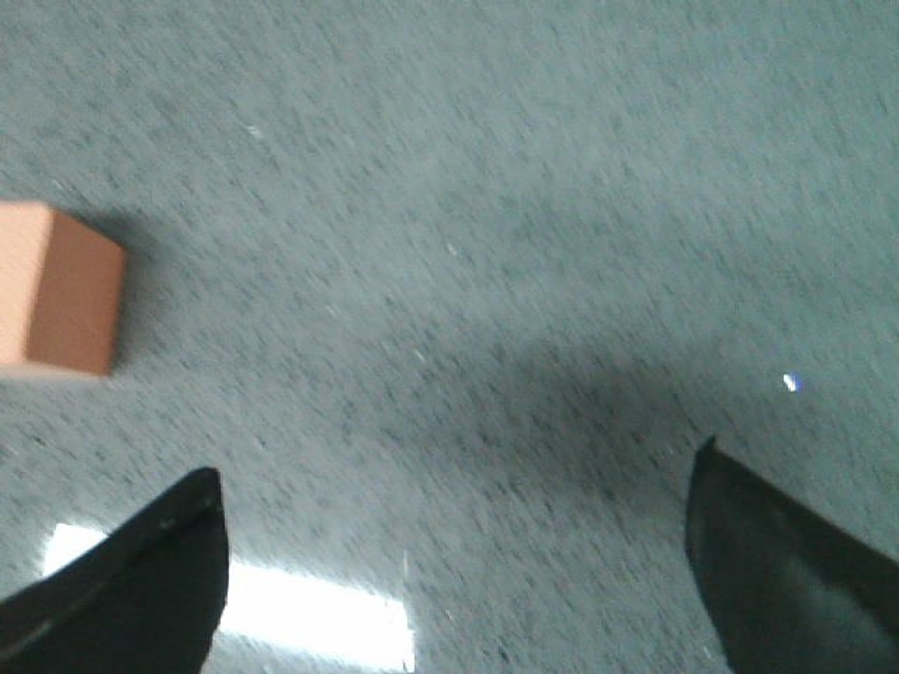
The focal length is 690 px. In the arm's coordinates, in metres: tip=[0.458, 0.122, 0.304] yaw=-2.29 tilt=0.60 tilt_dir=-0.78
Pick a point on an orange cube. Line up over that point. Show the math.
Orange cube: at (61, 267)
Spot straight below the gripper: (445, 498)
Offset right in the image ≈ -0.144 m
Offset up in the image ≈ 0.089 m
Image right, in the arm's axes = (cos(yaw), sin(yaw)) = (cos(-2.29), sin(-2.29)) = (-0.659, -0.752)
Image up, in the arm's axes = (-sin(yaw), cos(yaw)) = (0.752, -0.659)
Move = offset right × image right + offset up × image up = -0.144 × (-0.659, -0.752) + 0.089 × (0.752, -0.659) = (0.162, 0.050) m
New position = tip + move = (0.458, 0.122) + (0.162, 0.050) = (0.620, 0.172) m
Length of the move = √(0.162² + 0.050²) = 0.170 m
Lined up already (within 0.02 m)? 0.170 ≥ 0.02, so no
